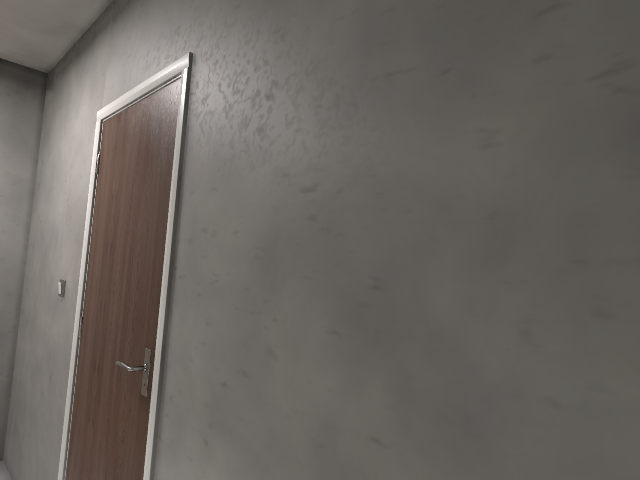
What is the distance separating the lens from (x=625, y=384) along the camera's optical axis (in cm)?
49.8

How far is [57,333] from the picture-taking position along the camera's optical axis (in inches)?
85.58

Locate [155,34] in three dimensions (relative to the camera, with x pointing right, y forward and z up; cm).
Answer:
(-62.8, 163.1, 78.5)

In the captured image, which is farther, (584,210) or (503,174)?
(503,174)

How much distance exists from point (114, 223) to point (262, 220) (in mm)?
1008

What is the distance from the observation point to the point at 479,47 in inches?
26.40

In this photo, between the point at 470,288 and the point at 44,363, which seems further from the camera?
the point at 44,363

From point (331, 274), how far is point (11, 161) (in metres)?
2.90

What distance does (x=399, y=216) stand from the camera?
0.75 metres

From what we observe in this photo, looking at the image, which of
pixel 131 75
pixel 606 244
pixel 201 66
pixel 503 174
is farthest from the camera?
pixel 131 75

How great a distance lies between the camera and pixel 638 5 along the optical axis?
1.723ft

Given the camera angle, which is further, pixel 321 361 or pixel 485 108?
pixel 321 361

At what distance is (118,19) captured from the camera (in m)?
1.97

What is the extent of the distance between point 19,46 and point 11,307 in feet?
5.40

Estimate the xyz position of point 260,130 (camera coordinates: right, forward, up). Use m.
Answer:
(-0.150, 1.073, 0.275)

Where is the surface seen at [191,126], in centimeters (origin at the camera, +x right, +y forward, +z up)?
(-40.4, 134.3, 35.7)

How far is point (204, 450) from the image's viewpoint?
3.647ft

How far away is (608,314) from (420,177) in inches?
13.27

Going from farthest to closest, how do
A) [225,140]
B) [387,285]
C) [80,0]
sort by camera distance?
[80,0], [225,140], [387,285]

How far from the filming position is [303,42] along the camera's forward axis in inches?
38.78

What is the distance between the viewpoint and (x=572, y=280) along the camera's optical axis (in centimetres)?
54.7

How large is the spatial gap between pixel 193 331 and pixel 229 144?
0.54m

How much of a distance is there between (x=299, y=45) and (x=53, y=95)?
2493 mm
